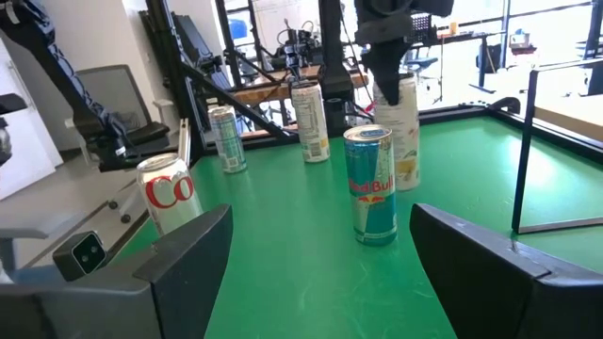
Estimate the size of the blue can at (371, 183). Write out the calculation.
Physical size ≈ 14.3 cm
Edge pixels: (366, 124), (378, 245)
Apparent size = √((378 - 366)² + (245 - 124)²) = 122 px
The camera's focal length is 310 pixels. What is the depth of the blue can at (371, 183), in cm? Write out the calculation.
Distance from the camera = focal length · physical size / apparent size = 310 · 14.3 / 122 = 36.3 cm
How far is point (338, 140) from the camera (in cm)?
76.2
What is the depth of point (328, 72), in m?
0.701
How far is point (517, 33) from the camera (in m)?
3.378
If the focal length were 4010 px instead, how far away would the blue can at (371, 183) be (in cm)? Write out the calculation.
Distance from the camera = focal length · physical size / apparent size = 4010 · 14.3 / 122 = 470.0 cm
